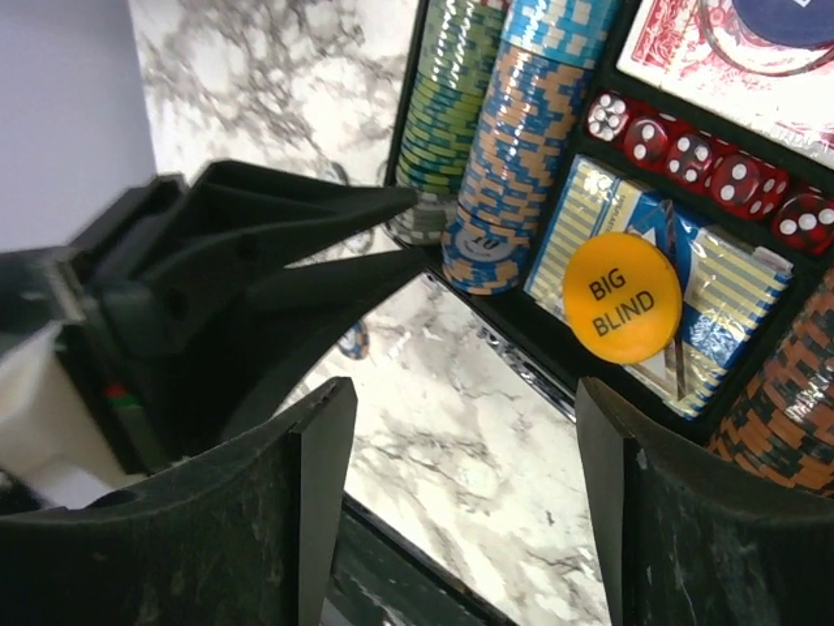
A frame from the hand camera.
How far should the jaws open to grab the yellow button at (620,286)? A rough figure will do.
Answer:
approx. 0.05 m
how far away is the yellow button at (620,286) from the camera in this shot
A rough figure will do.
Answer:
approx. 0.20 m
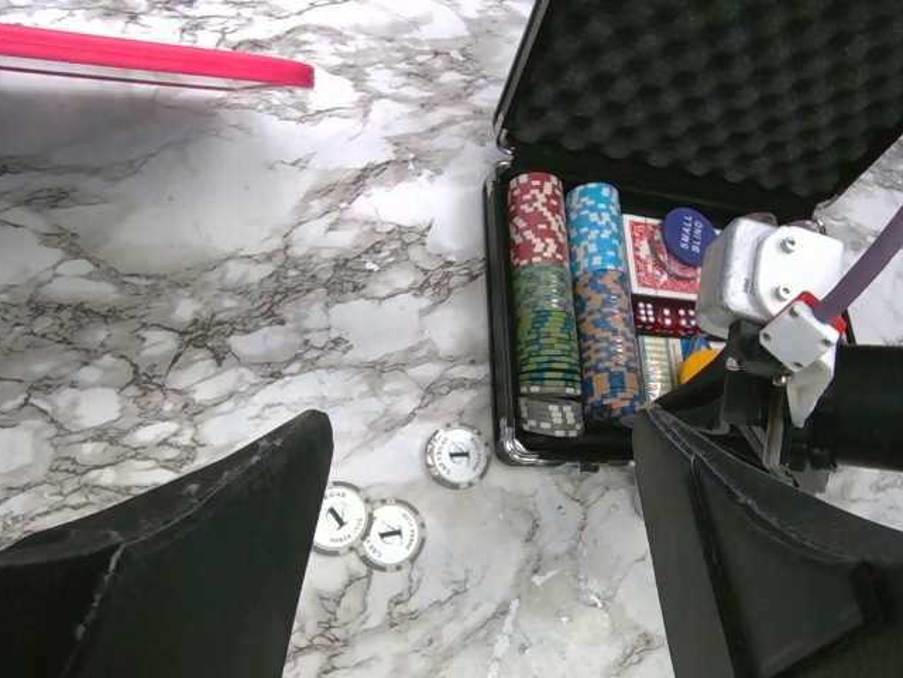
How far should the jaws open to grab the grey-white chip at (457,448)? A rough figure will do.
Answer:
approx. 0.04 m
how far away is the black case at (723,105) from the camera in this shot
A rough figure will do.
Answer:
approx. 0.42 m
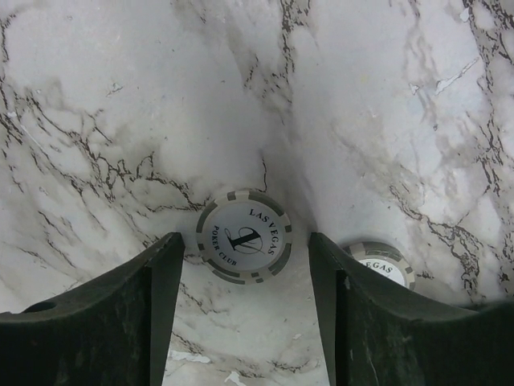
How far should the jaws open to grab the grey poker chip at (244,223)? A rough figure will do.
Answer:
approx. 0.04 m
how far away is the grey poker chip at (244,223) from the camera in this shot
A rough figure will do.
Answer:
approx. 0.15 m
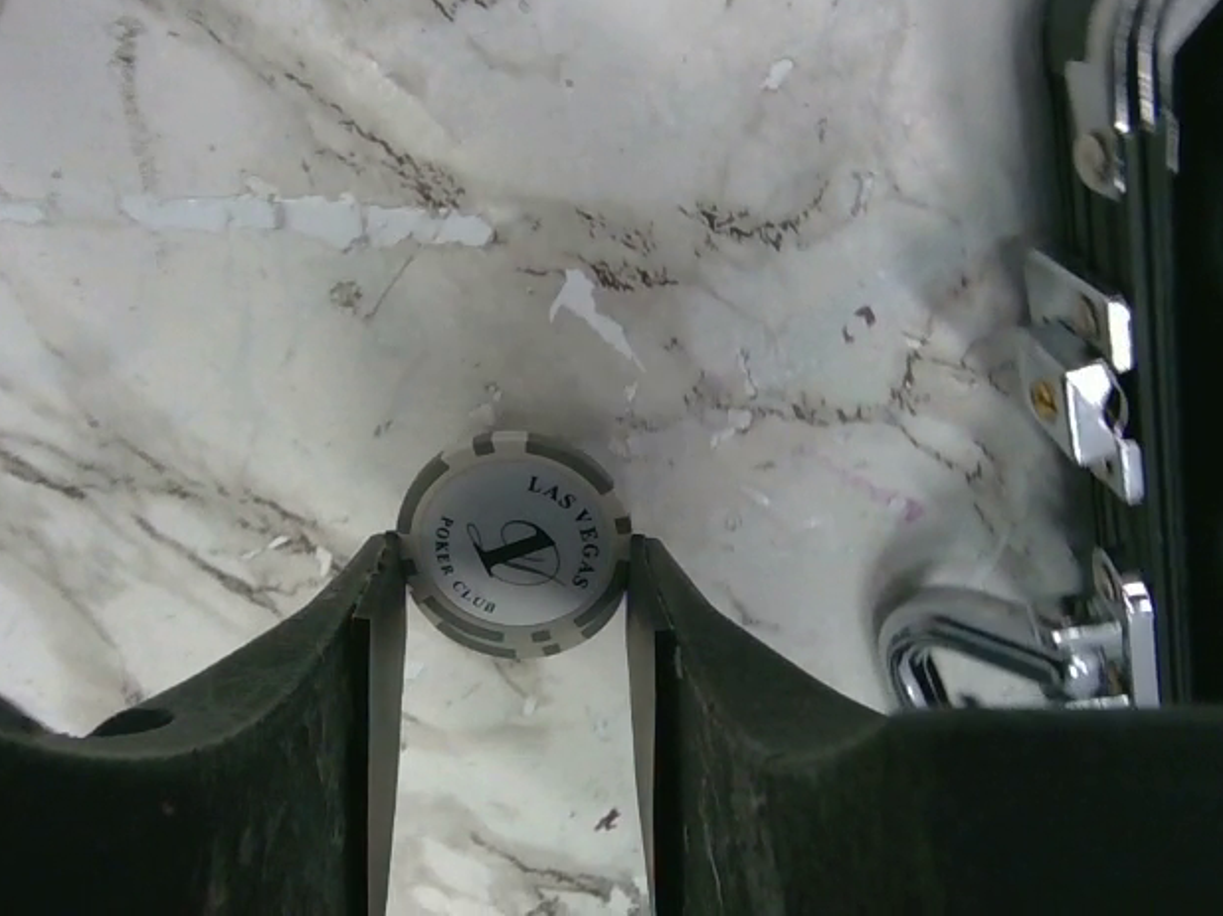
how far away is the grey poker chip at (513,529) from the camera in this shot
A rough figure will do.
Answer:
approx. 0.14 m
